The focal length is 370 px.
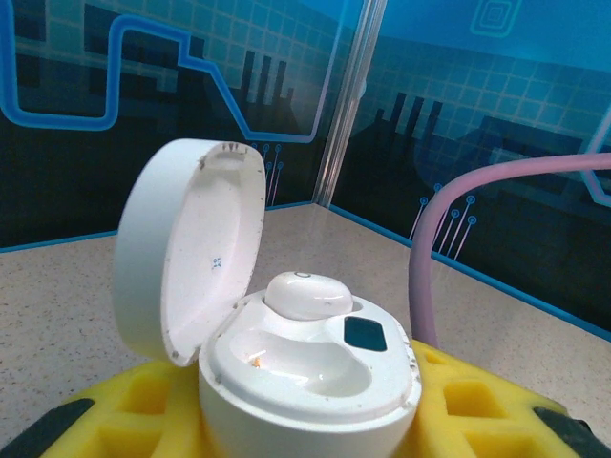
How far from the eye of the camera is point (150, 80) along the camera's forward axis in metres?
0.53

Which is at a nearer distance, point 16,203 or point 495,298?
point 16,203

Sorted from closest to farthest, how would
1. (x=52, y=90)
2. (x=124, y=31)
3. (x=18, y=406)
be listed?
(x=18, y=406) → (x=52, y=90) → (x=124, y=31)

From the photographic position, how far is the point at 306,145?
876mm

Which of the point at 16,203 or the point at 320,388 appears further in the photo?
the point at 16,203

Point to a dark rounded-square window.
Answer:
[364,335]

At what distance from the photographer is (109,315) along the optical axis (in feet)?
1.25

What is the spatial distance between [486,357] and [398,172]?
0.49 metres

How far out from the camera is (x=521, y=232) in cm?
72.8

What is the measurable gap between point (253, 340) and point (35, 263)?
1.553 feet

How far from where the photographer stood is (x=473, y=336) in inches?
20.39

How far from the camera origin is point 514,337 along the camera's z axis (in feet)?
1.78

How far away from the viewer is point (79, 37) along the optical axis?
0.44 m

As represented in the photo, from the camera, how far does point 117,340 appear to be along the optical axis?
0.35 metres

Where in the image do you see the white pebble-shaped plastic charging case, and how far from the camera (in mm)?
(305, 382), 64 mm

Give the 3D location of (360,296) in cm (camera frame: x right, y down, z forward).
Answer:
(8.1, 10.0, 54.6)

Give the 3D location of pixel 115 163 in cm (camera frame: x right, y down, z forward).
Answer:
(-27.6, -9.4, 53.8)

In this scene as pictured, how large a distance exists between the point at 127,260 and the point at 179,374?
30 mm

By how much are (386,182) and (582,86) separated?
0.41 meters
